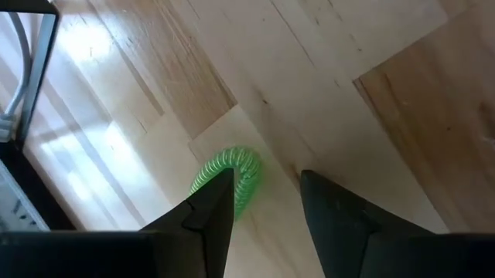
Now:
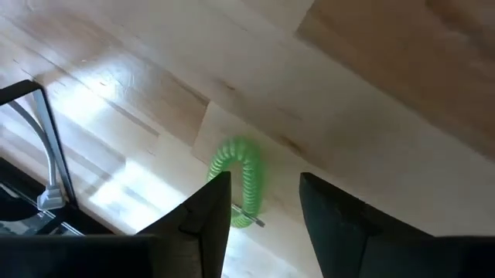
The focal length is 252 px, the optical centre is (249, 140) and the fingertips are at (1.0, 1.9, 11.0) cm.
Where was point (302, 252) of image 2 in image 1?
out of view
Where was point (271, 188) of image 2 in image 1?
[253, 209]
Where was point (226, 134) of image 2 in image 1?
[235, 141]
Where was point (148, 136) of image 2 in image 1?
[150, 109]
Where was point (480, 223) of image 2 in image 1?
out of view
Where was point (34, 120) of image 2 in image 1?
[27, 41]
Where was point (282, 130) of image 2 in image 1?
[293, 159]
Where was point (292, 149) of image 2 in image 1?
[294, 180]
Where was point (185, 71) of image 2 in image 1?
[227, 66]
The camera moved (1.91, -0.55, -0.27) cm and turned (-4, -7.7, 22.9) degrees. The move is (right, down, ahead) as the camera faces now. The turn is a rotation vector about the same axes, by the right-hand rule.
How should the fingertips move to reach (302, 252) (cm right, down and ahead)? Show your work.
In image 1: out of view, so can't triangulate
Estimated depth ≈ 16.0 cm
Right of the camera = (x − centre x) × depth ÷ focal length = (302 − 249) × 16.0 ÷ 252 = 3.4 cm
Down from the camera = (y − centre y) × depth ÷ focal length = (252 − 140) × 16.0 ÷ 252 = 7.1 cm
From the fingertips = (right, down, depth) − fingertips = (3.4, 7.1, 16.0) − (1.0, 1.9, 11.0) = (2.4, 5.2, 5.0) cm
Is that point where the fingertips would close? no
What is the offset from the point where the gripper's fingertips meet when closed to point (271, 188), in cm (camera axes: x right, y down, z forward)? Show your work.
In image 1: (253, 209)
Lens distortion: small
Corrected for the turn = (253, 209) rotated by (4, 7.7, -22.9) degrees = (309, 178)
Disparity in x = 309 − 271 = 38 px
Pixels from centre = 309 − 249 = 60 px
Depth = (focal length × move right − pixels from centre × move ahead) ÷ disparity = (252 × 1.91 − 60 × (-0.27)) ÷ 38 = (481.32 − (-16.2)) ÷ 38 = 497.52 ÷ 38 = 13.1 cm
Right of the camera = (x − centre x) × depth ÷ focal length = (271 − 249) × 13.1 ÷ 252 = 1.1 cm
Down from the camera = (y − centre y) × depth ÷ focal length = (188 − 140) × 13.1 ÷ 252 = 2.5 cm
From the fingertips = (right, down, depth) − fingertips = (1.1, 2.5, 13.1) − (1.0, 1.9, 11.0) = (0.1, 0.6, 2.1) cm
Is that point where the fingertips would close? no
